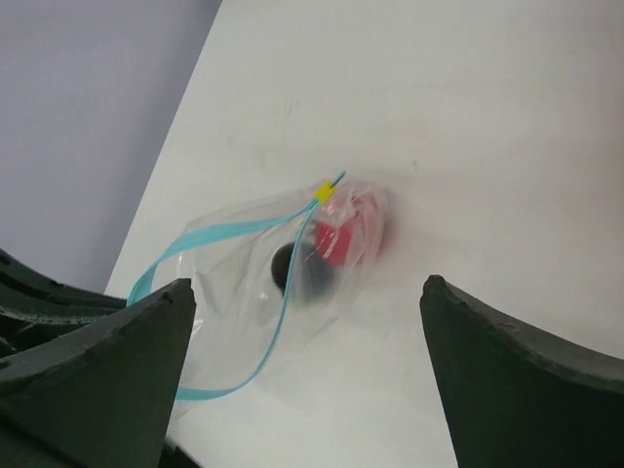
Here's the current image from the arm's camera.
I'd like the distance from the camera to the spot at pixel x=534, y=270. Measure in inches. 14 in
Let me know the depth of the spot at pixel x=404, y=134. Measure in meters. 0.47 m
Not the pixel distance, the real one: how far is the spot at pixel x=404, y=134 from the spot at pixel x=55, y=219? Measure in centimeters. 57 cm
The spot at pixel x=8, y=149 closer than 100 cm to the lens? yes
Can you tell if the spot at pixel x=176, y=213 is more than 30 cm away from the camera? yes
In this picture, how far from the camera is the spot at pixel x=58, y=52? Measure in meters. 0.63 m
